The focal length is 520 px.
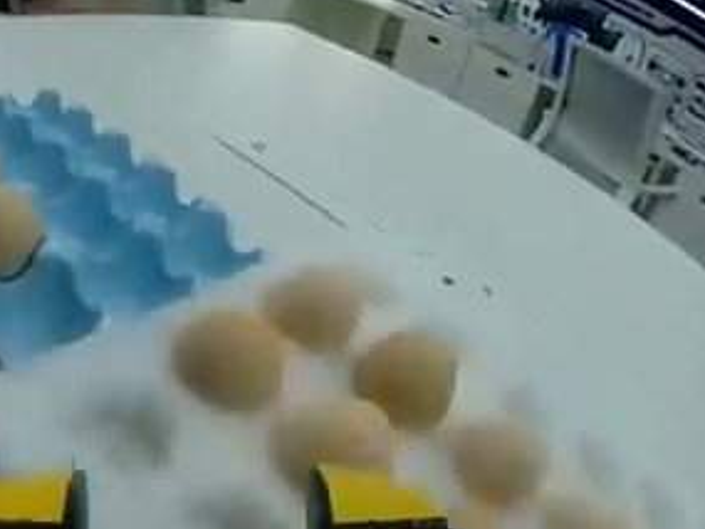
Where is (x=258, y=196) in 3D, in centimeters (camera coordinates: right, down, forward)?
(-6.8, -5.0, 37.2)

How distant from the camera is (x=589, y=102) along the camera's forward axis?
67.84 inches

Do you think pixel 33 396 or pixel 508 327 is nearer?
pixel 33 396

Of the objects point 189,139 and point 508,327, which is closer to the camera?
point 508,327

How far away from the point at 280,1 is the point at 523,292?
3.044 m

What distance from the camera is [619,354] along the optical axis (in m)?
0.389

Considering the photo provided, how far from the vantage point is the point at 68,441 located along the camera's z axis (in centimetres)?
14.1

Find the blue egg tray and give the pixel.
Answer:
(80, 228)

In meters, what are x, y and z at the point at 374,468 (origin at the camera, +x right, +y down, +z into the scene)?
(0.011, 0.069, 0.169)

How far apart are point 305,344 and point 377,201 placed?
0.241 m

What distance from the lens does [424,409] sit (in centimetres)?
19.9

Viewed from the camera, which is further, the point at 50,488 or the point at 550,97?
the point at 550,97

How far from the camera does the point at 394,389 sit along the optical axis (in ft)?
0.661

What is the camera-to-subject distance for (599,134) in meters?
1.734

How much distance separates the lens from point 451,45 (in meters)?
2.473

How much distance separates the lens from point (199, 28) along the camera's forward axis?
0.789 m

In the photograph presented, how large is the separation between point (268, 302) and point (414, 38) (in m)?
2.664

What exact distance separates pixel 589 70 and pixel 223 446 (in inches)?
74.82
